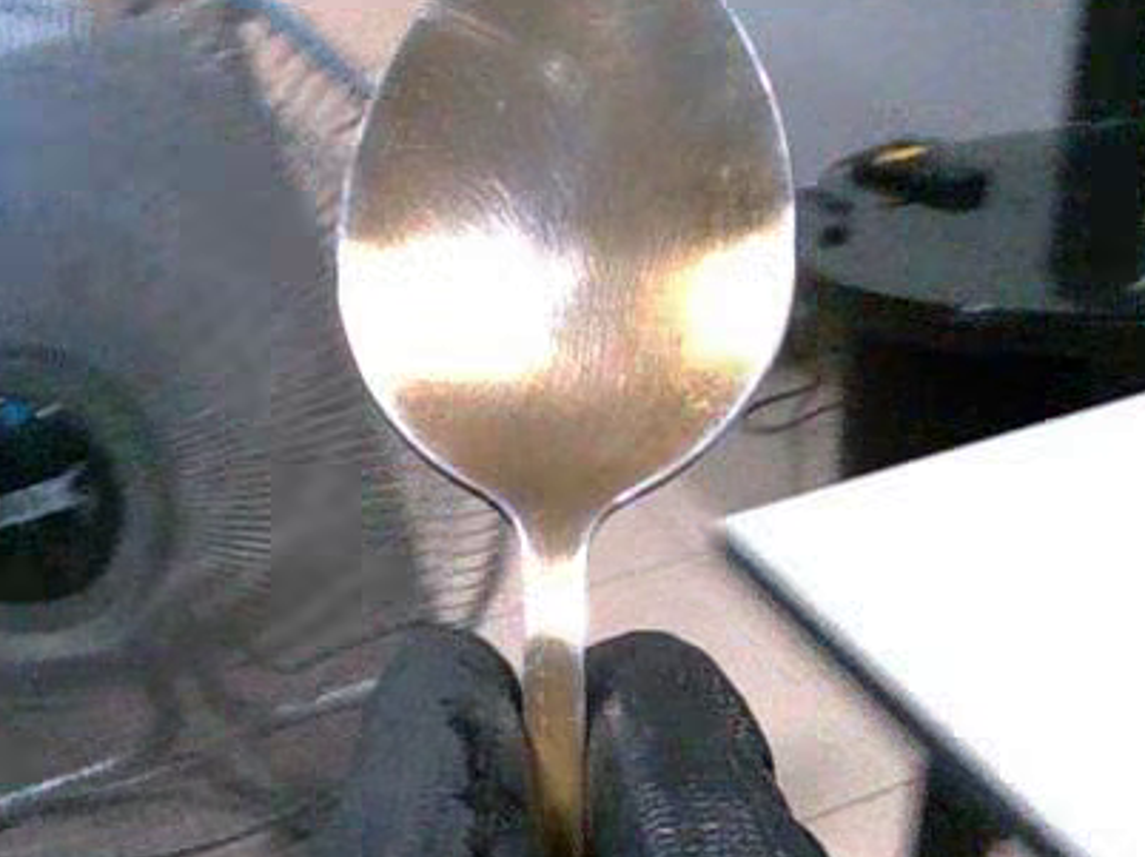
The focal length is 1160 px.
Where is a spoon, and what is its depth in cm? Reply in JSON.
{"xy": [571, 217], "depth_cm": 11.4}
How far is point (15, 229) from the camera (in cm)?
45.5
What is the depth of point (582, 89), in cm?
11.4
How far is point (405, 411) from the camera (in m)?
0.115
